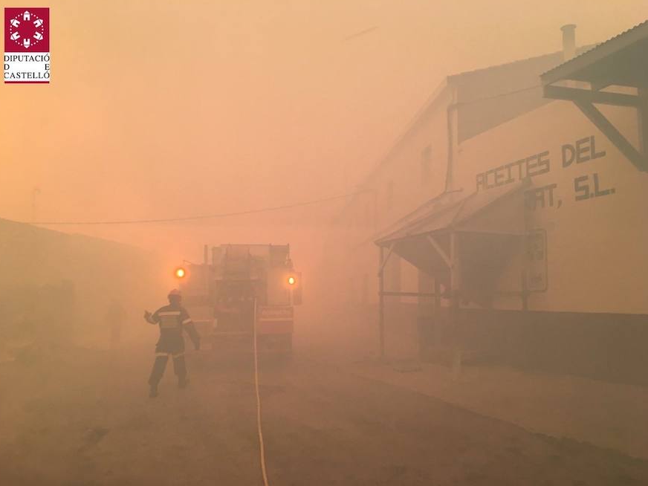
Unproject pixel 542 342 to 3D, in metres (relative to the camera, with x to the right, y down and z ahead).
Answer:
(4.86, 2.23, 10.33)

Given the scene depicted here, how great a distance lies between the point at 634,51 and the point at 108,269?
2373 centimetres

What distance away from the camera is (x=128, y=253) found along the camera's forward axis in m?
28.8

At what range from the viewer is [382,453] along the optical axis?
196 inches

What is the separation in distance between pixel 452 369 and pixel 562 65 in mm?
6372

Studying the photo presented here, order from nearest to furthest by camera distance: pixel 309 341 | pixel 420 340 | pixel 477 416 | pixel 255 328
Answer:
pixel 477 416, pixel 255 328, pixel 420 340, pixel 309 341

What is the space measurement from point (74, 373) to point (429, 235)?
8.77 meters

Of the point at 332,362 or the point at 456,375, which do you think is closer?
the point at 456,375

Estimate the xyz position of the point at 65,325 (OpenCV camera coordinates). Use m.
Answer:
(-8.21, 2.60, 14.67)

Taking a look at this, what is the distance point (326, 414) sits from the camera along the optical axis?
6.67m

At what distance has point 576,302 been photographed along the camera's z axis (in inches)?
376

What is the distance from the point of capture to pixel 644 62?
7.80 m

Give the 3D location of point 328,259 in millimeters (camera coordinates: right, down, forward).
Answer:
(415, 1423, 39312)

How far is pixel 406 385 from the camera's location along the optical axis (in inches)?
350

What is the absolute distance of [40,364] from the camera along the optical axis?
11323 mm

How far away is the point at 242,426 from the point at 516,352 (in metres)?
7.54

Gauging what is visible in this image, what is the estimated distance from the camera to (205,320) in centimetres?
1122

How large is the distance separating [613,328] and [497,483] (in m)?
5.90

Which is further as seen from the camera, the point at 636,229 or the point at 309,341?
the point at 309,341

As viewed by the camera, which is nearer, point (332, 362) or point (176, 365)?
point (176, 365)

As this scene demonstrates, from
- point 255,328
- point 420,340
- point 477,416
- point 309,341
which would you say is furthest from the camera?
point 309,341

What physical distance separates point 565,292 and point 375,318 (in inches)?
572

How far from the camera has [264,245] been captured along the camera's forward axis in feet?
43.6
